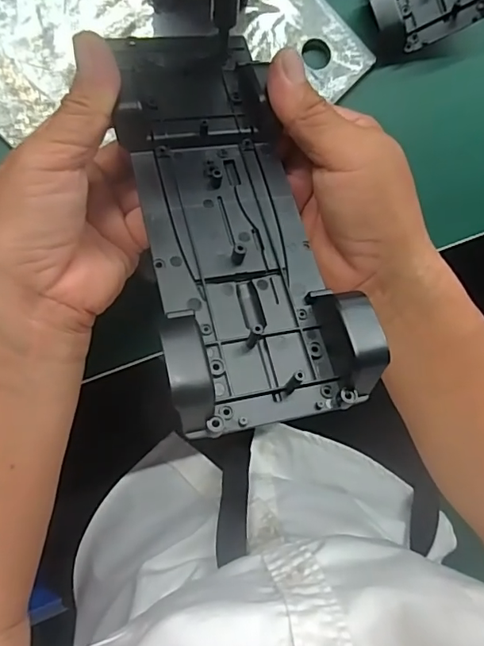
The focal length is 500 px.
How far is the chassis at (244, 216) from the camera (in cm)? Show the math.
Edge pixels: (208, 35), (290, 422)
Physical size ≈ 16.4 cm
Size in the image = √((290 - 208)² + (422 - 35)²) = 396 px
Depth = focal length · physical size / size in the image = 500 · 16.4 / 396 = 20.7 cm
